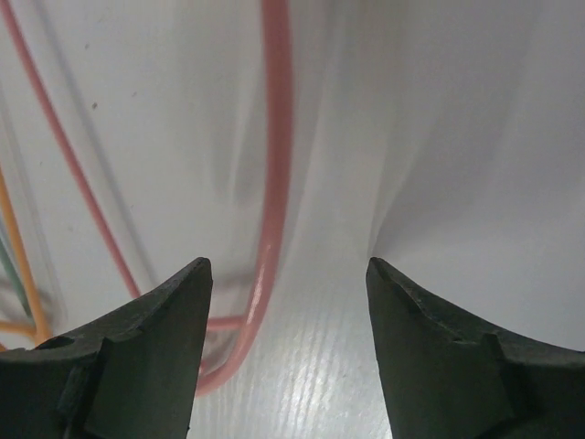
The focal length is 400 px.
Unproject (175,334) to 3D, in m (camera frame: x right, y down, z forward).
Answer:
(-0.030, 0.029, 0.100)

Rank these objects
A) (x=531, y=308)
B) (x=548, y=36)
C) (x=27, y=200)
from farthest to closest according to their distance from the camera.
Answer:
(x=27, y=200), (x=531, y=308), (x=548, y=36)

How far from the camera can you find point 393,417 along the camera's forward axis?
0.11 meters

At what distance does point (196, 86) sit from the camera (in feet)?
0.49

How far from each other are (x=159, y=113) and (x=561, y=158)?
145 mm

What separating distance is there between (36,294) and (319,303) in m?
0.16

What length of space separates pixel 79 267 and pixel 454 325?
18.7 cm

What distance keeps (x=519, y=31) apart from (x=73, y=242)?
20.6 cm

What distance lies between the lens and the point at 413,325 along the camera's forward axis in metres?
0.09

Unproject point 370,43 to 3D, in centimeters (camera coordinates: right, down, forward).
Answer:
(2.5, -5.7, 12.7)

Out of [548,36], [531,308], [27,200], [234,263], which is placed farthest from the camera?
[27,200]

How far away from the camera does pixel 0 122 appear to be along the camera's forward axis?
0.598 feet

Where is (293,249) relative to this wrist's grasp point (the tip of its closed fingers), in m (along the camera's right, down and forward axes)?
(0.002, -0.005, 0.013)

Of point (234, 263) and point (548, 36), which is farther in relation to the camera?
point (234, 263)

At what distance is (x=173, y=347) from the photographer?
0.10 m

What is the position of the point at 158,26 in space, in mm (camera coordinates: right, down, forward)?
(-50, -71, 145)

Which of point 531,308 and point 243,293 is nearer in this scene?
point 531,308

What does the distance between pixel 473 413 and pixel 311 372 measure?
0.13 meters

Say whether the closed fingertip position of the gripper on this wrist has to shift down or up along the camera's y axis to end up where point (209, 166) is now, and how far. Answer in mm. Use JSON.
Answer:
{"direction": "up", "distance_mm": 38}

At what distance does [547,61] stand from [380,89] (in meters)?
0.05

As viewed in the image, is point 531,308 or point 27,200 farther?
point 27,200

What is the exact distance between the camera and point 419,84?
12.8 centimetres

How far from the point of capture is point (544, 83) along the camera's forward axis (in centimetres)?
11.8

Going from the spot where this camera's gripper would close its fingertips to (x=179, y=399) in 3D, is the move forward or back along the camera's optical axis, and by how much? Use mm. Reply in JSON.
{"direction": "back", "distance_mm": 44}

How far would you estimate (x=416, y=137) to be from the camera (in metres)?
0.13

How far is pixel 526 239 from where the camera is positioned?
5.34 inches

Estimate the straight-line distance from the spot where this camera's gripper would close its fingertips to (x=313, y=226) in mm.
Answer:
18
